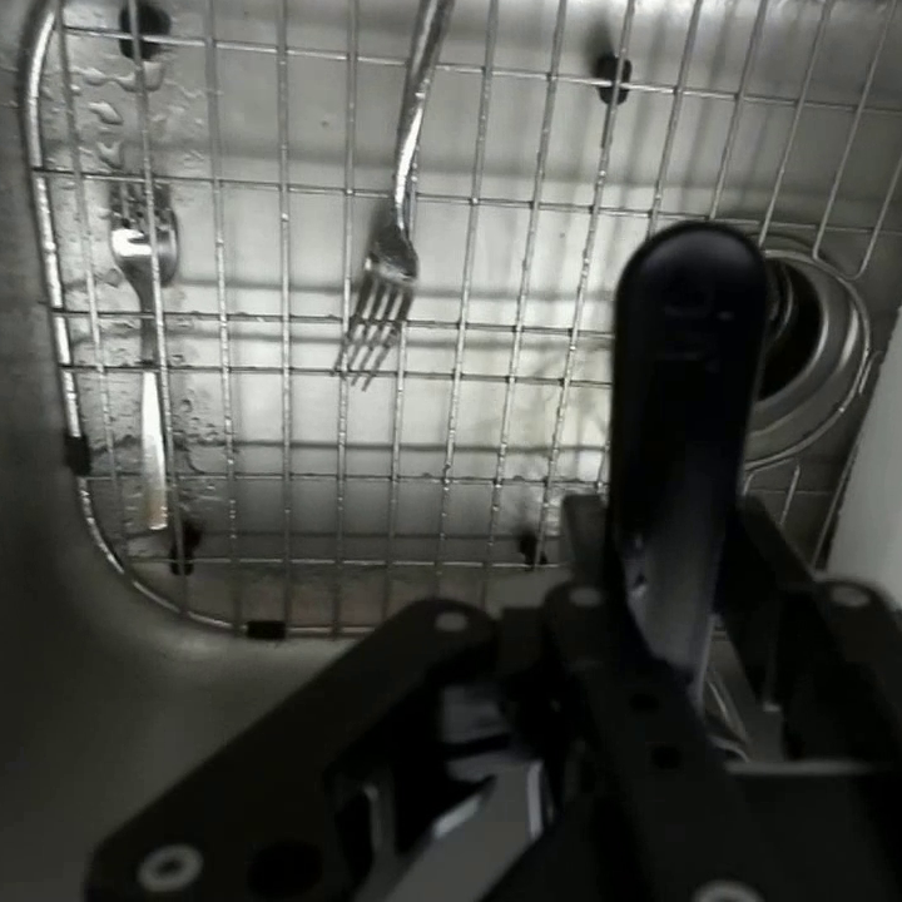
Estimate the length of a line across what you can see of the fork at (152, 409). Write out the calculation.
Actual size ≈ 16.9 cm
Edges: (140, 187), (160, 529)
Size in pixels = sqrt((160 - 140)^2 + (529 - 187)^2) = 343 px
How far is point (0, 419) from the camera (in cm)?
39.1
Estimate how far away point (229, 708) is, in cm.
48.2
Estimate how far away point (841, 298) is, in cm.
46.6
